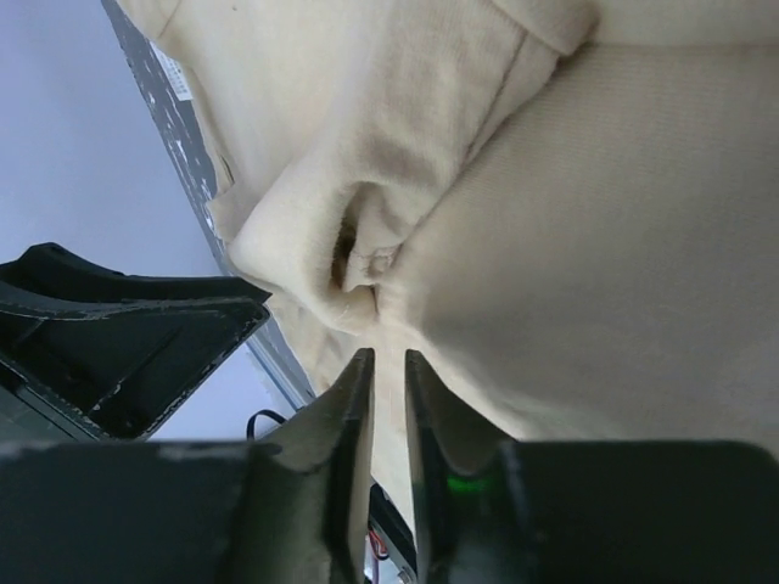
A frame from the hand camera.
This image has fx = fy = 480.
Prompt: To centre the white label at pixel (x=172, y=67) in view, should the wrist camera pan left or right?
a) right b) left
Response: b

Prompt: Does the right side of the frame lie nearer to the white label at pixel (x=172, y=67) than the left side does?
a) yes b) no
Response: b

